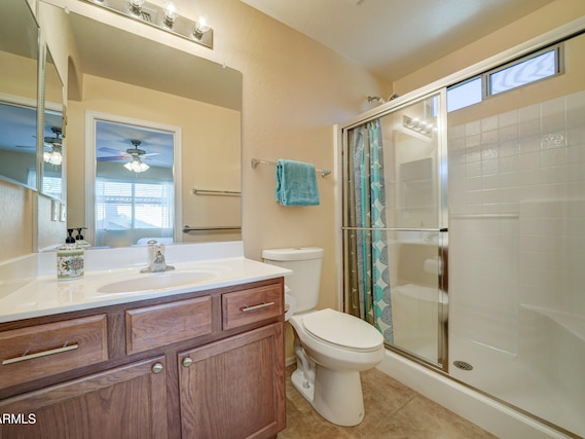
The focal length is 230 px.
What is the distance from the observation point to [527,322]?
5.34ft

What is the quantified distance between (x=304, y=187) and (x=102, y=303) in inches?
49.8

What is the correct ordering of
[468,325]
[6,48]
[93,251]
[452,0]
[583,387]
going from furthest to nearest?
[468,325] → [452,0] → [583,387] → [93,251] → [6,48]

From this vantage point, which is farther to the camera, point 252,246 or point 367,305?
point 367,305

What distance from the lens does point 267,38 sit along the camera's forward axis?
1.64 metres

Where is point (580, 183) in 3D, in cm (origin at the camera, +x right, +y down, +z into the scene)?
(179, -22, 146)

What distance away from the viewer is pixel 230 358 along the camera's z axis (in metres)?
0.92

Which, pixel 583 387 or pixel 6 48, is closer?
pixel 6 48

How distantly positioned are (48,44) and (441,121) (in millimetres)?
2036

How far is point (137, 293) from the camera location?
0.74 meters

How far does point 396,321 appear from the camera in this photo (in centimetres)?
179

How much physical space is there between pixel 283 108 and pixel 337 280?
144 cm

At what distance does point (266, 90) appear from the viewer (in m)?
1.62

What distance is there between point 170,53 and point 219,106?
35 cm

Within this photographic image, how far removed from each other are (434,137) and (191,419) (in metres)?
1.95

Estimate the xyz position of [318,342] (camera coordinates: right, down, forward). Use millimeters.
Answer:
(132, 636, 1205)

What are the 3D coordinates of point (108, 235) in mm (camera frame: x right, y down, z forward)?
(-885, 79, 1115)

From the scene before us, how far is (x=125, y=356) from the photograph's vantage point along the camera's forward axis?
721mm

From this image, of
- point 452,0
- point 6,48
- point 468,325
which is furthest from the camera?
point 468,325

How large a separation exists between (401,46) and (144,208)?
2293mm

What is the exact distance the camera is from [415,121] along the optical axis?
67.3 inches

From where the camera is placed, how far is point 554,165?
1.56m

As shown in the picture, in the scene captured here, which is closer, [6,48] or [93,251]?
[6,48]
